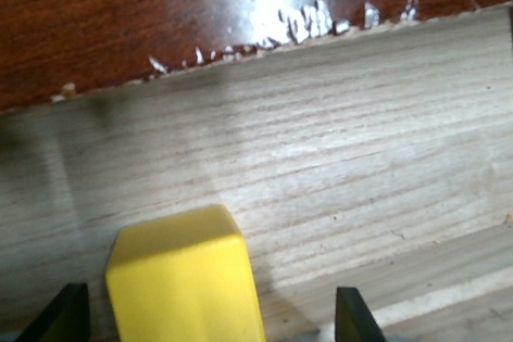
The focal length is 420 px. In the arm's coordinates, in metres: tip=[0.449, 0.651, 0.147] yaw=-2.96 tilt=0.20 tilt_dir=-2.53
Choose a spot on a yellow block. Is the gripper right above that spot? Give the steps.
Yellow block: at (179, 277)
Where the gripper would land: (216, 296)
Error right in the image ~ -0.014 m
Error up in the image ~ 0.014 m
Image right, in the arm's axes = (cos(yaw), sin(yaw)) = (cos(-2.96), sin(-2.96)) = (-0.984, -0.181)
Image up, in the arm's axes = (-sin(yaw), cos(yaw)) = (0.181, -0.984)
Move = error right * image right + error up * image up = -0.014 * (-0.984, -0.181) + 0.014 * (0.181, -0.984) = (0.016, -0.011) m
Target = tip + move = (0.449, 0.651) + (0.016, -0.011) = (0.465, 0.640) m
Length of the move = sqrt(0.016**2 + (-0.011)**2) = 0.019 m
Lined up (within 0.02 m)? 0.019 < 0.02, so yes
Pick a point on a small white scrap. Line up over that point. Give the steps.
Small white scrap: at (155, 63)
Where the gripper would land: (216, 296)
Error right in the image ~ -0.021 m
Error up in the image ~ 0.082 m
Image right, in the arm's axes = (cos(yaw), sin(yaw)) = (cos(-2.96), sin(-2.96)) = (-0.984, -0.181)
Image up, in the arm's axes = (-sin(yaw), cos(yaw)) = (0.181, -0.984)
Move = error right * image right + error up * image up = -0.021 * (-0.984, -0.181) + 0.082 * (0.181, -0.984) = (0.036, -0.077) m
Target = tip + move = (0.449, 0.651) + (0.036, -0.077) = (0.485, 0.574) m
Length of the move = sqrt(0.036**2 + (-0.077)**2) = 0.085 m
Already lined up (within 0.02 m)? 0.085 >= 0.02, so no
